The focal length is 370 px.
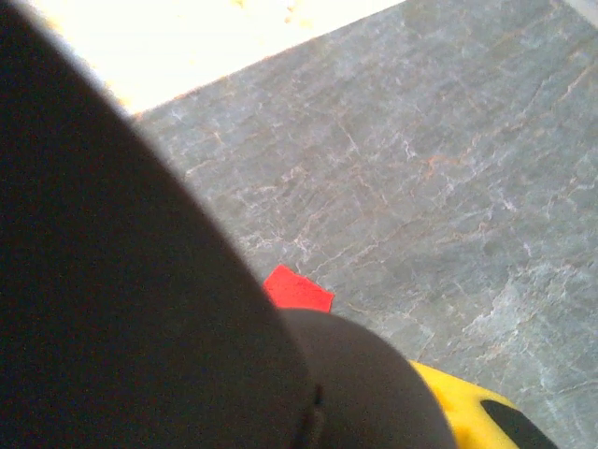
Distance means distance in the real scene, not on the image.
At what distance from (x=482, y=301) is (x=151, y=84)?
49.8cm

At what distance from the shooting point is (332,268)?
33.4 cm

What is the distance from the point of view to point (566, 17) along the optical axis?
38.9cm

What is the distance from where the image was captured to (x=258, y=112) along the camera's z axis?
464 millimetres

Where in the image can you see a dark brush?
[141, 298]

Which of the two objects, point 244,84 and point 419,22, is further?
point 244,84

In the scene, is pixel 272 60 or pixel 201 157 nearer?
pixel 201 157

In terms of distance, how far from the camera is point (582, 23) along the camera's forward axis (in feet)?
1.242

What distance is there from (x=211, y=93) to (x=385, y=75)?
0.793 ft

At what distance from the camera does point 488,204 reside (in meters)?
0.318

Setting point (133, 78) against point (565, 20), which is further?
point (133, 78)

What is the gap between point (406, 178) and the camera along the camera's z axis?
1.163 feet

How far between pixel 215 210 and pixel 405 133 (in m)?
0.222

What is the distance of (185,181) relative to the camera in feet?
1.457

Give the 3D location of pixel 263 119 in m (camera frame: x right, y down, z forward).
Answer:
(-0.048, -0.127, 0.456)

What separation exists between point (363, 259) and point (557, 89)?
253 mm

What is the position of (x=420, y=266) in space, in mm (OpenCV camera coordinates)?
(100, 38, 310)

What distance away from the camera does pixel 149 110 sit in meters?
0.540

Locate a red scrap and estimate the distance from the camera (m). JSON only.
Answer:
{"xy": [297, 290], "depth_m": 0.334}
